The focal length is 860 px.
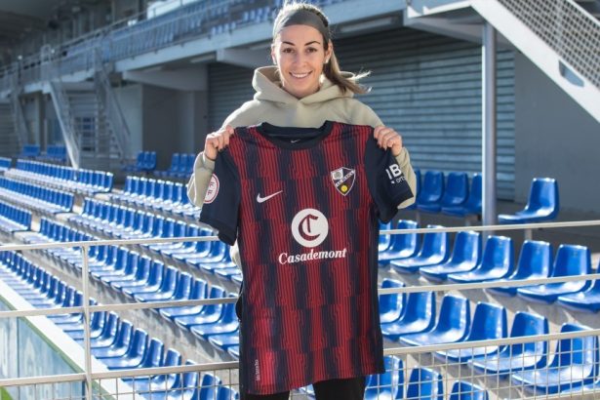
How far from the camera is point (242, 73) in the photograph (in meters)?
19.9

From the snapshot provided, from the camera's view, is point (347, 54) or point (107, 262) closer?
point (107, 262)

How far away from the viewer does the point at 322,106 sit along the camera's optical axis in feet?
8.49

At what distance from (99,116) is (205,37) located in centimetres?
683

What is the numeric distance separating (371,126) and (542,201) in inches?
246

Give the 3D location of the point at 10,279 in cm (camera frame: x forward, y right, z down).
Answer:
(1253, -423, 116)

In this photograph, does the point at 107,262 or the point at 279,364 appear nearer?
the point at 279,364

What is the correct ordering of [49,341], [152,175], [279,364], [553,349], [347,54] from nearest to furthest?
[279,364] → [553,349] → [49,341] → [347,54] → [152,175]

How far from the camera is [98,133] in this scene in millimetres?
22156

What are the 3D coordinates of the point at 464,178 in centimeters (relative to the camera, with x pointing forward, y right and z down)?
(1009, 194, -26)

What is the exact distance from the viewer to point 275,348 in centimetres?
248

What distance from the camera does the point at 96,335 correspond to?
8.56 m

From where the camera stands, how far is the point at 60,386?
19.0 ft

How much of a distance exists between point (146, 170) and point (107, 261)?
878cm

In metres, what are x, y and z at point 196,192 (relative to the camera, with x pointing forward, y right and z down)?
(2.54, -0.31, -0.02)

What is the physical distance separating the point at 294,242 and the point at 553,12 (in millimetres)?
5983

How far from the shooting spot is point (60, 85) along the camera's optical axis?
2444cm

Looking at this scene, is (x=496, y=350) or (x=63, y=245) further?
(x=496, y=350)

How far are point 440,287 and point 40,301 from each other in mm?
8299

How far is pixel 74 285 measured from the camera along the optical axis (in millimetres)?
12438

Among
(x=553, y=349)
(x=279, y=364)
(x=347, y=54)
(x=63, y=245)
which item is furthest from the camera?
(x=347, y=54)

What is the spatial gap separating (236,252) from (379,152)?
522 millimetres

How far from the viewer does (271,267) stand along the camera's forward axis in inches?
97.9
